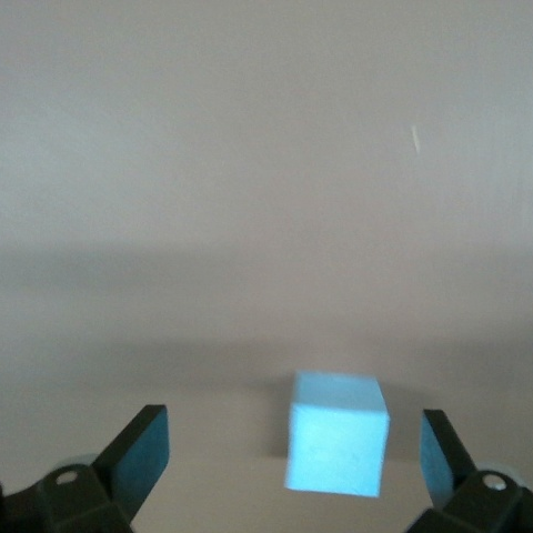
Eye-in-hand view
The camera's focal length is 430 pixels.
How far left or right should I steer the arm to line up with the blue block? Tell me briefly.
My estimate is 0.8 inches right.
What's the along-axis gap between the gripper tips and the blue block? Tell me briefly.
Approx. 4.2 inches.
